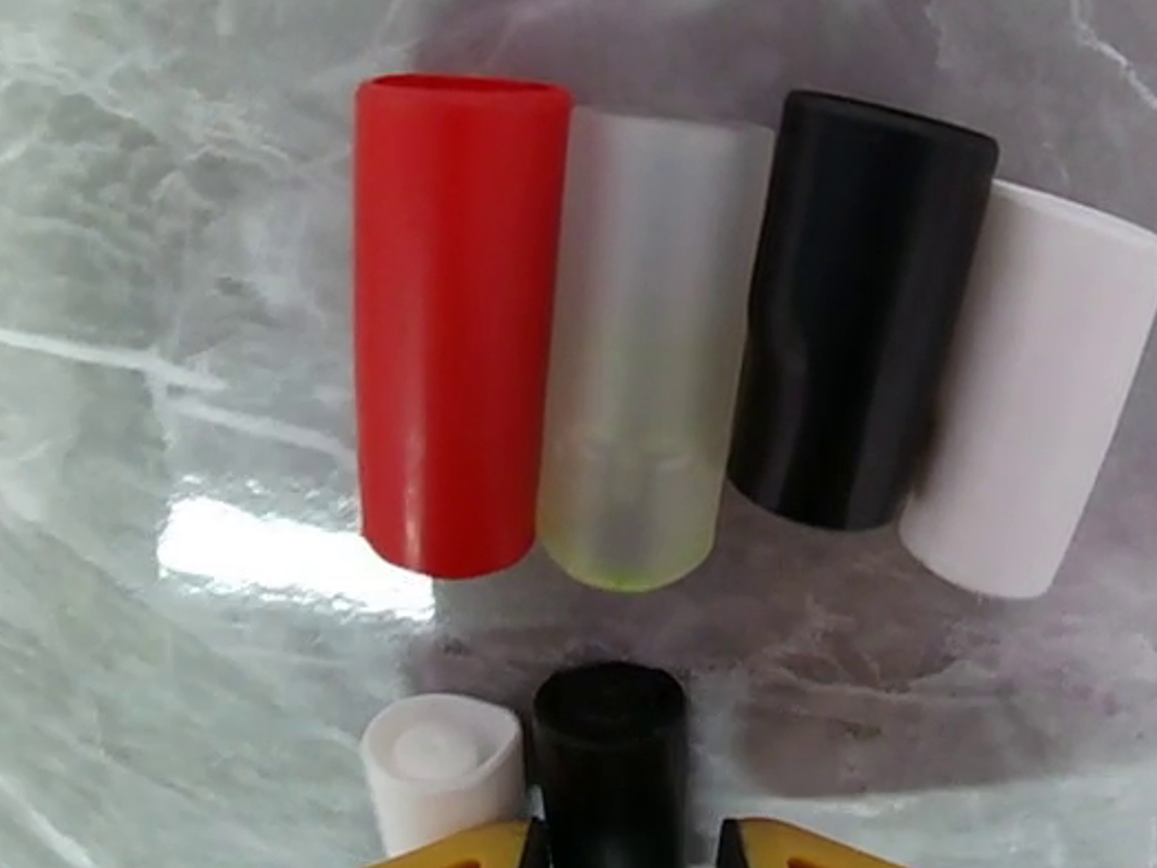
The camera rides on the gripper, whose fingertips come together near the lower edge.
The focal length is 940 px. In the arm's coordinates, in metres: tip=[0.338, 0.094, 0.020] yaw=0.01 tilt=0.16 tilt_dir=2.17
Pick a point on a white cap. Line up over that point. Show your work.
White cap: at (440, 752)
Where the gripper would land: (647, 856)
Error right in the image ≈ -0.021 m
Error up in the image ≈ 0.013 m
Image right, in the arm's axes = (cos(yaw), sin(yaw)) = (cos(0.01), sin(0.01)) = (1.000, 0.010)
Image up, in the arm's axes = (-sin(yaw), cos(yaw)) = (-0.010, 1.000)
Move = error right × image right + error up × image up = -0.021 × (1.000, 0.010) + 0.013 × (-0.010, 1.000) = (-0.021, 0.013) m
New position = tip + move = (0.338, 0.094) + (-0.021, 0.013) = (0.317, 0.107) m
Length of the move = √((-0.021)² + 0.013²) = 0.025 m
Already lined up (within 0.02 m)? 0.025 ≥ 0.02, so no
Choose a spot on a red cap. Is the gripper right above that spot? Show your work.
Red cap: at (458, 155)
Where the gripper would land: (647, 856)
Error right in the image ≈ -0.012 m
Error up in the image ≈ 0.071 m
Image right, in the arm's axes = (cos(yaw), sin(yaw)) = (cos(0.01), sin(0.01)) = (1.000, 0.010)
Image up, in the arm's axes = (-sin(yaw), cos(yaw)) = (-0.010, 1.000)
Move = error right × image right + error up × image up = -0.012 × (1.000, 0.010) + 0.071 × (-0.010, 1.000) = (-0.013, 0.071) m
New position = tip + move = (0.338, 0.094) + (-0.013, 0.071) = (0.325, 0.165) m
Length of the move = √((-0.013)² + 0.071²) = 0.072 m
Lined up (within 0.02 m)? 0.072 ≥ 0.02, so no
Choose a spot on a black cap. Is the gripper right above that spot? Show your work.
Black cap: at (875, 188)
Where the gripper would land: (647, 856)
Error right in the image ≈ 0.016 m
Error up in the image ≈ 0.069 m
Image right, in the arm's axes = (cos(yaw), sin(yaw)) = (cos(0.01), sin(0.01)) = (1.000, 0.010)
Image up, in the arm's axes = (-sin(yaw), cos(yaw)) = (-0.010, 1.000)
Move = error right × image right + error up × image up = 0.016 × (1.000, 0.010) + 0.069 × (-0.010, 1.000) = (0.015, 0.069) m
New position = tip + move = (0.338, 0.094) + (0.015, 0.069) = (0.353, 0.163) m
Length of the move = √(0.015² + 0.069²) = 0.071 m
Lined up (within 0.02 m)? 0.071 ≥ 0.02, so no
